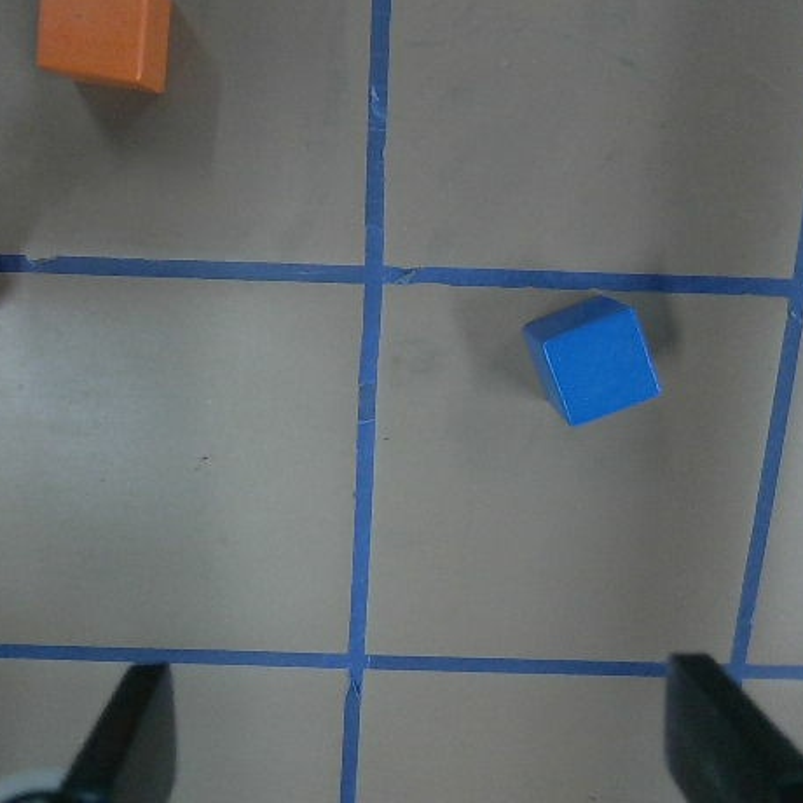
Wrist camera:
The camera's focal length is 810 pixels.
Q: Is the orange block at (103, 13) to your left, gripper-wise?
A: yes
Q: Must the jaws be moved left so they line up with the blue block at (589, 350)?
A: no
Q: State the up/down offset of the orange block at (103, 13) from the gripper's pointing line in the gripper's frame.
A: For the arm to point straight at the orange block at (103, 13), its up/down shift in the gripper's own frame is 8.0 inches up.
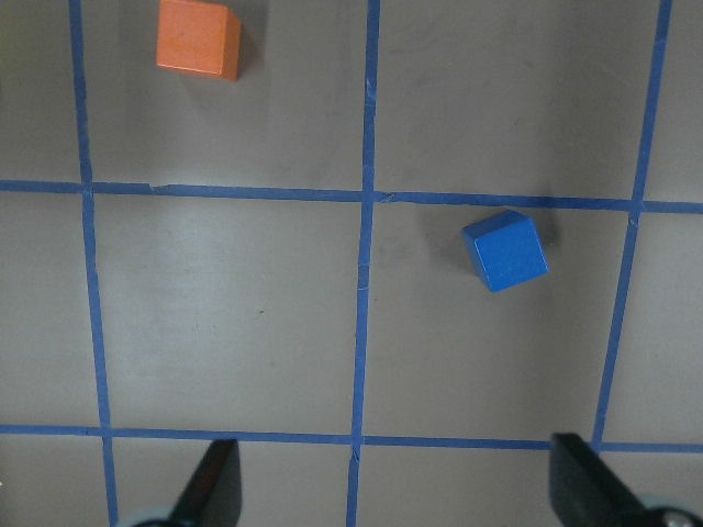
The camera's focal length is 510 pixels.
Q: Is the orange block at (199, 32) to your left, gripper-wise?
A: yes
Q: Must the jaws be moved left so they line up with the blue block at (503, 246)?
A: no
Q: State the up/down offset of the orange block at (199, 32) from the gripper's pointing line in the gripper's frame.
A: For the arm to point straight at the orange block at (199, 32), its up/down shift in the gripper's own frame is 7.9 inches up.
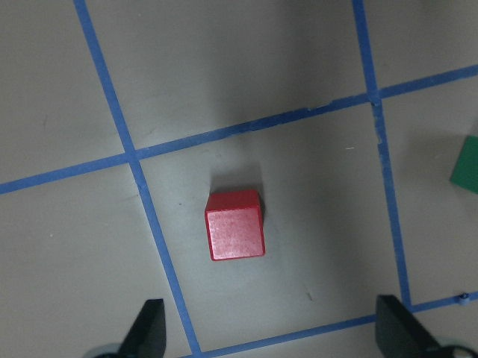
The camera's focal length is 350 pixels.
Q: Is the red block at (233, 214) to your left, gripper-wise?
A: yes
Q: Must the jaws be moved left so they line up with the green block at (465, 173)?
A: no
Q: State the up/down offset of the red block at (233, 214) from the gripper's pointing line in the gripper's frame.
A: For the arm to point straight at the red block at (233, 214), its up/down shift in the gripper's own frame is 0.5 inches up.
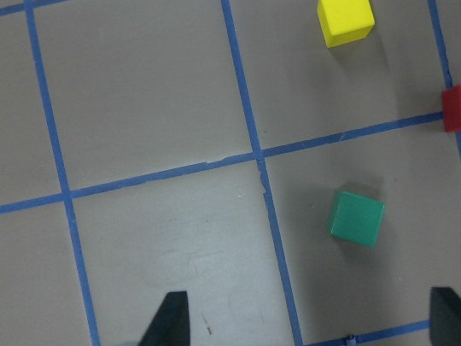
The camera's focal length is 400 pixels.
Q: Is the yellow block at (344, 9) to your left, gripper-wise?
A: no
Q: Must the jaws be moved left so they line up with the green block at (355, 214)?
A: no
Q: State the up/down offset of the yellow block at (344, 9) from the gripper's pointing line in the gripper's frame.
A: For the arm to point straight at the yellow block at (344, 9), its up/down shift in the gripper's own frame is 7.2 inches up.
